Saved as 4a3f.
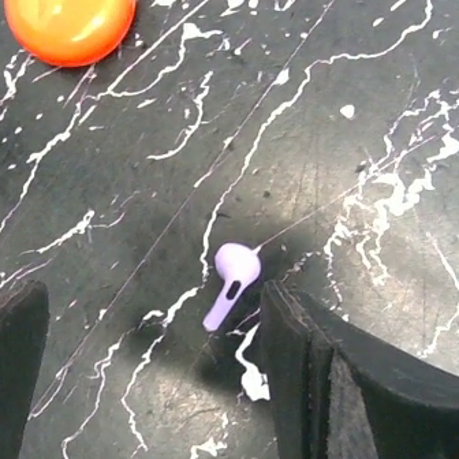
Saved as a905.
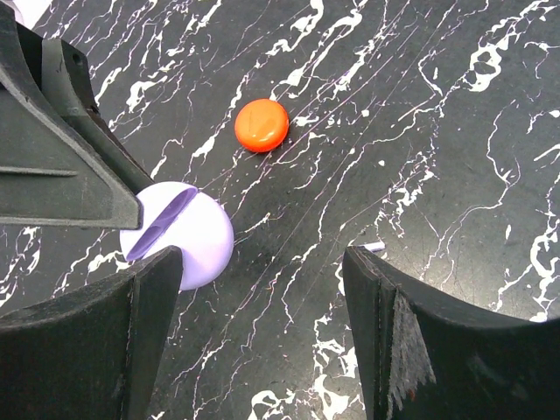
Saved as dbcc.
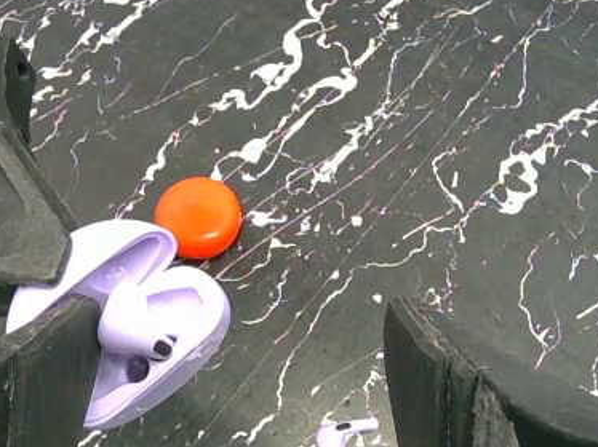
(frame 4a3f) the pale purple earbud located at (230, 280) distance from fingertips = 54 mm
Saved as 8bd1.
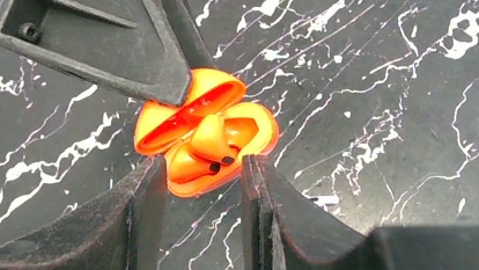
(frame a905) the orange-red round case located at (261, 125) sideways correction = left by 6 mm
